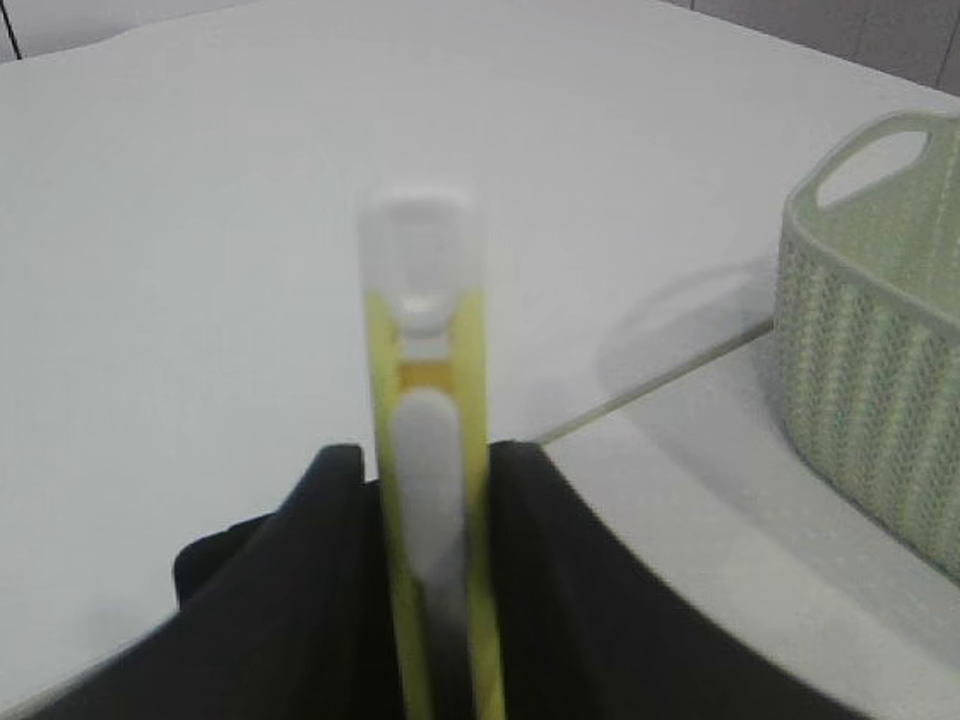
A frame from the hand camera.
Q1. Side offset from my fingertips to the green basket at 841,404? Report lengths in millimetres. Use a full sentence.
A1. To line the gripper up with the green basket at 841,404, it needs to move 129mm to the right.

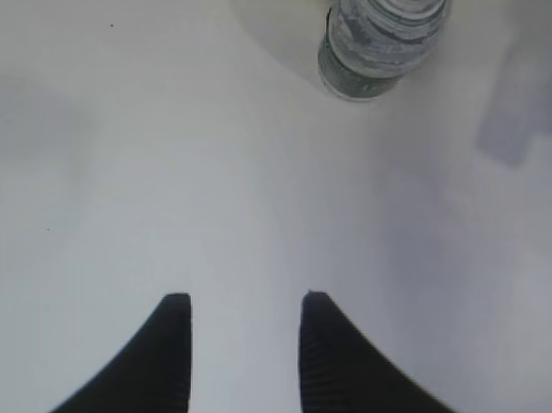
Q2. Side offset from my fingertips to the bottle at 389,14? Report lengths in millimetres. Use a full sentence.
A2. To line the gripper up with the bottle at 389,14, it needs to move 69mm to the right.

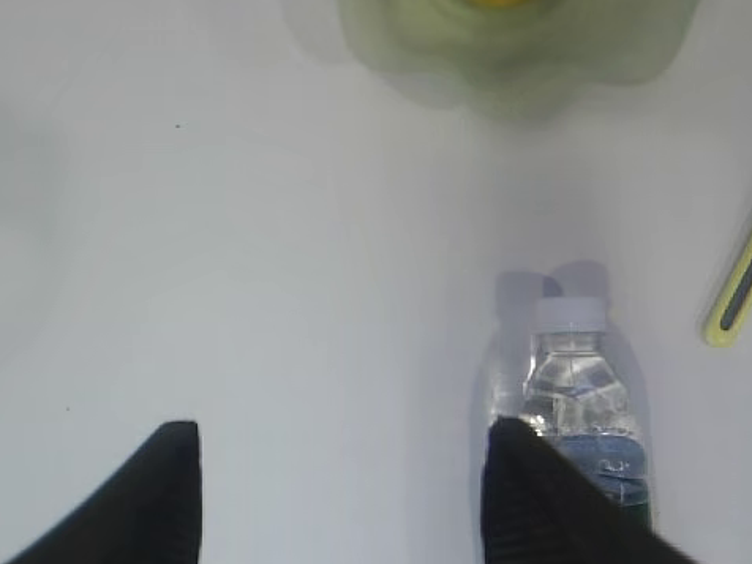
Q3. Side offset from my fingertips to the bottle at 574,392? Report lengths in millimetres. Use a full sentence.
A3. To line the gripper up with the bottle at 574,392, it needs to move 112mm to the right.

